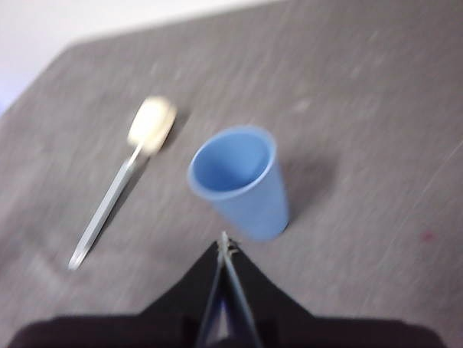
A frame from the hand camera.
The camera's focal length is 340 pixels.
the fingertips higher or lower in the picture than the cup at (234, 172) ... lower
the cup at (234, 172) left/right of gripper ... right
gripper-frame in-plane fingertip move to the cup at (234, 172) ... right: 1 cm and down: 5 cm
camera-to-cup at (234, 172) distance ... 38 cm
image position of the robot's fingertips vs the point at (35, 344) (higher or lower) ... higher
